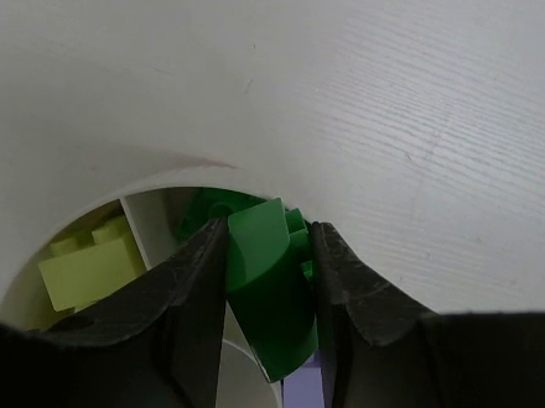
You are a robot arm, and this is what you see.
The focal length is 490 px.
Operator: camera to the surface at [26, 90] distance pls
Robot: 24.7cm, roughly.
Operator: Quick one: depth of the surface at [543, 221]?
Robot: Close to 27.3cm.
Operator: Any idea how far the surface at [17, 233] is from the surface at [299, 118]?
Robot: Around 16.1cm.
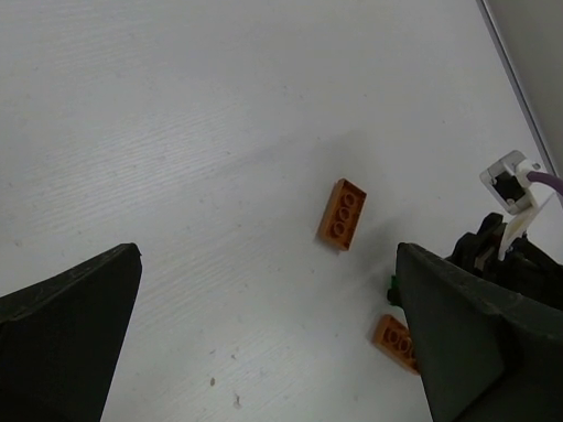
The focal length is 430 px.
Operator: camera to the surface at [116, 253] distance pls
Robot: 13.4cm, roughly.
Operator: Quick one: depth of the surface at [371, 415]?
Robot: Close to 40.5cm.
Operator: Any idea how far the surface at [230, 14] is from the surface at [239, 197]?
Robot: Around 17.3cm.
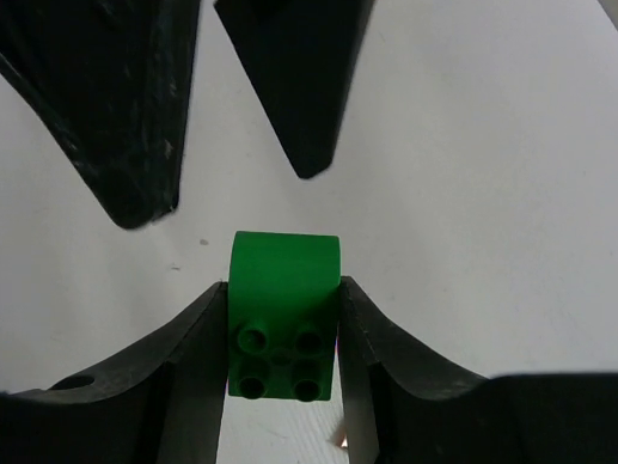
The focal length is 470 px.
Operator: camera to the surface at [57, 245] distance pls
Robot: 31.7cm, roughly.
Operator: Quick one: depth of the surface at [416, 333]?
Robot: Close to 35.2cm.
Operator: Any idea how far the surface at [57, 245] is from the surface at [416, 333]?
Robot: Around 26.2cm.
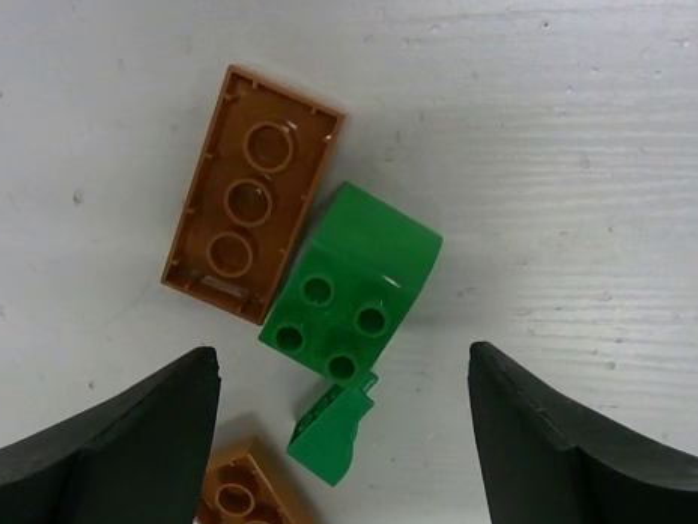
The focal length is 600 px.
Operator: camera to the surface at [188, 163] distance pls
Robot: 17.1cm, roughly.
Operator: Quick one: depth of the surface at [522, 447]?
Robot: Close to 9.6cm.
Operator: Any idea how far the surface at [74, 152] is from the surface at [626, 246]?
Robot: Around 15.9cm.
